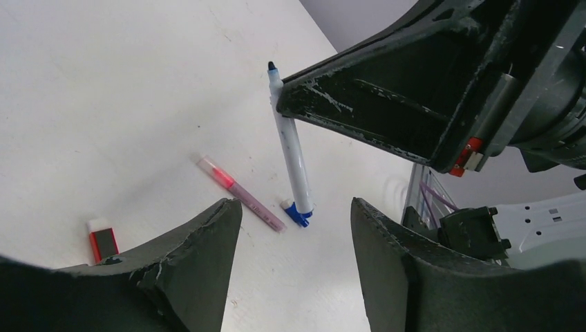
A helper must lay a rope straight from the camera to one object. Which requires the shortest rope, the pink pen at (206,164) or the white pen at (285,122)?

The white pen.

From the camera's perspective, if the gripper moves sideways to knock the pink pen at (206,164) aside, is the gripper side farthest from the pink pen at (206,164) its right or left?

Right.

